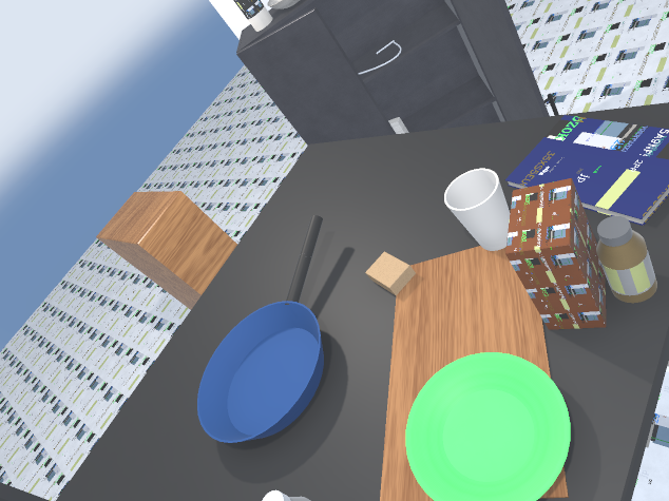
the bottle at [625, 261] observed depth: 20.3 inches
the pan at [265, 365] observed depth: 32.9 inches
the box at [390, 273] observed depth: 30.5 inches
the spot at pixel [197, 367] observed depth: 37.2 inches
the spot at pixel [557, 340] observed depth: 23.0 inches
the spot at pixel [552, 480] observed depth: 18.8 inches
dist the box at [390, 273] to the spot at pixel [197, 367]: 16.7 inches
